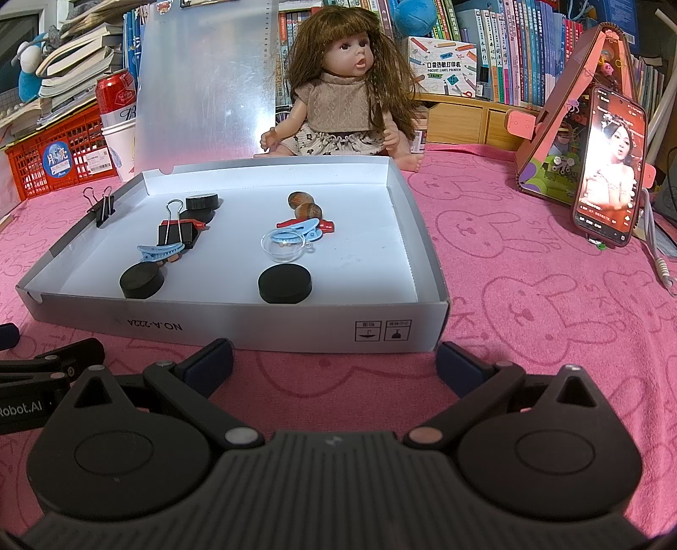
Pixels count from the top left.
Input: Which is closest to the camera between the spot at pixel column 485, row 151 and the spot at pixel column 184, row 351?
Output: the spot at pixel column 184, row 351
Input: Tell me the distance from the viewpoint to the spot at pixel column 130, row 52.
Output: 0.349 metres
Input: How far off is the spot at pixel column 532, row 140 from whoever took this picture?
Output: 0.318 metres
Input: Distance of the spot at pixel column 242, row 365 from the lens?
Output: 0.152 metres
Input: Which is farther from the spot the photo was taken from, the spot at pixel column 111, row 229 or the spot at pixel column 469, row 169?
Output: the spot at pixel column 469, row 169
